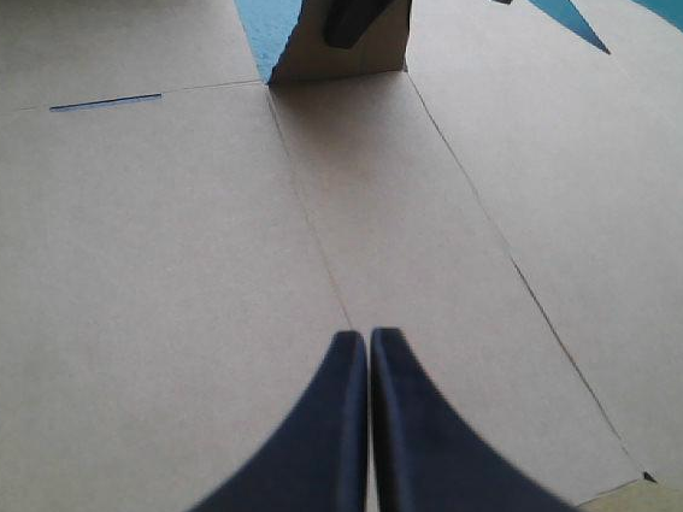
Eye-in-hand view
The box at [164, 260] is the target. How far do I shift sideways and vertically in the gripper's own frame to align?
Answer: 108 millimetres to the left / 66 millimetres down
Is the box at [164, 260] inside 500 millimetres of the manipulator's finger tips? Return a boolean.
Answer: true
